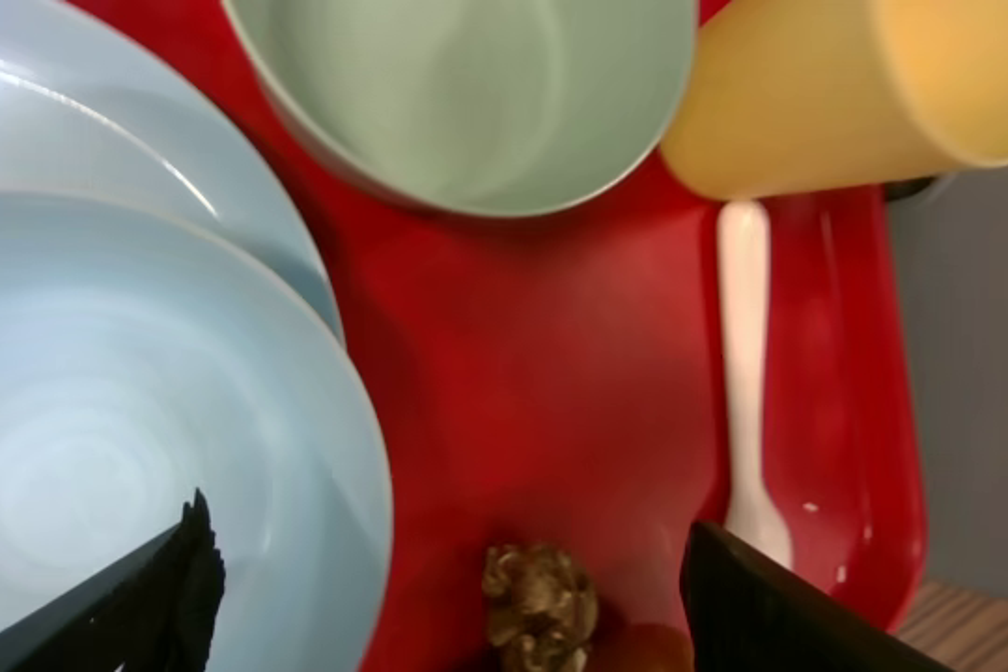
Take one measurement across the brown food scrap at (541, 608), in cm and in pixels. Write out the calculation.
Physical size ≈ 3.1 cm
Edge pixels: (488, 608), (596, 608)
Size in the image = 596 − 488 = 108 px
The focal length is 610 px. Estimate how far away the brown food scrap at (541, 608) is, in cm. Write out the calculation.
Depth = focal length × physical size / size in the image = 610 × 3.1 / 108 = 17.5 cm
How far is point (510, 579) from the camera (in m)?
0.17
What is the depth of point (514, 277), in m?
0.19
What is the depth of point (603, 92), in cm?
17.5
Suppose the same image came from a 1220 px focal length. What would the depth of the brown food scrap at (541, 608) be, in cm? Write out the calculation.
Depth = focal length × physical size / size in the image = 1220 × 3.1 / 108 = 35.0 cm
